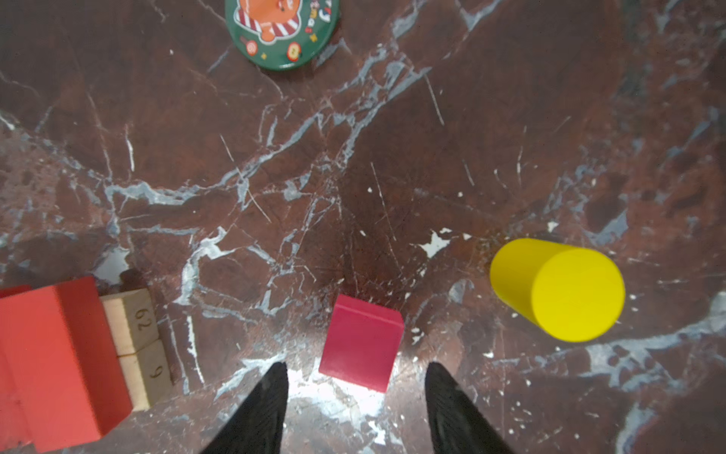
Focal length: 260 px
Set the gripper width for the magenta cube @ <361, 341>: how wide is it in centimeters? -> 3.0 cm
I want to know how far the yellow cylinder @ <562, 290> is from the camera. Give it in centimeters. -> 8.6 cm
Camera-to-magenta cube @ <361, 341> range in centimeters? -> 10.7 cm
